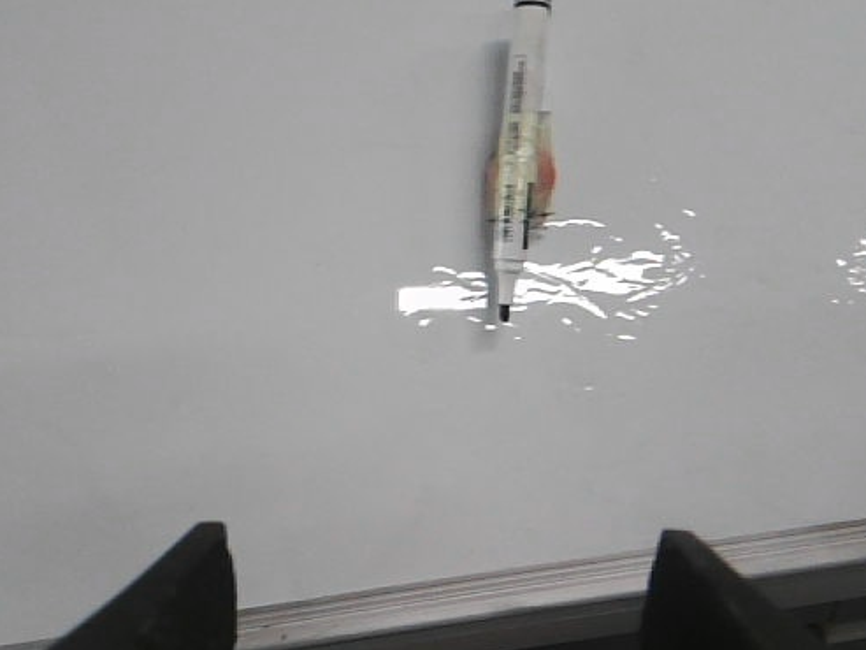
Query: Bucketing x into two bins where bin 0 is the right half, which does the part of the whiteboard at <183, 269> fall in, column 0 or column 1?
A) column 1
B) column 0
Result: A) column 1
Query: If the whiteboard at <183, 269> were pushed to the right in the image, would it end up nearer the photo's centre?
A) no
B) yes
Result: B) yes
